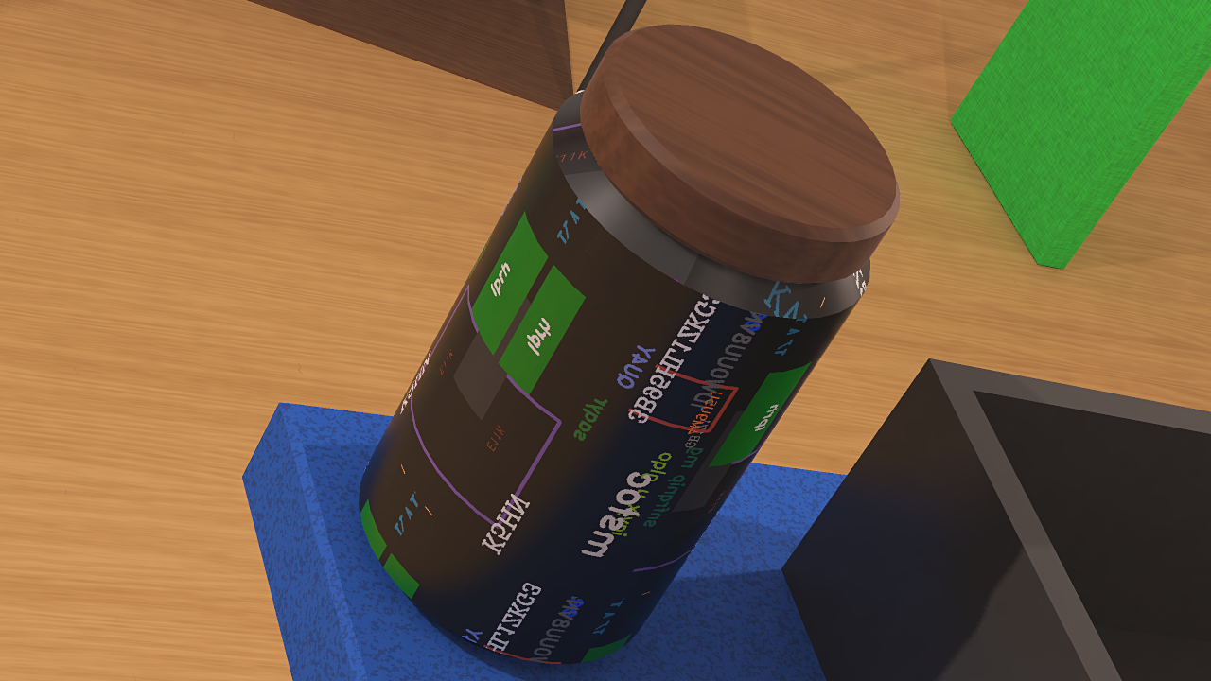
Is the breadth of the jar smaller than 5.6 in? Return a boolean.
True

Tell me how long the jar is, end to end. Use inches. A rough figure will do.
I'd say 6 in.

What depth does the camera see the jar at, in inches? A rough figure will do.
Its depth is about 19 in.

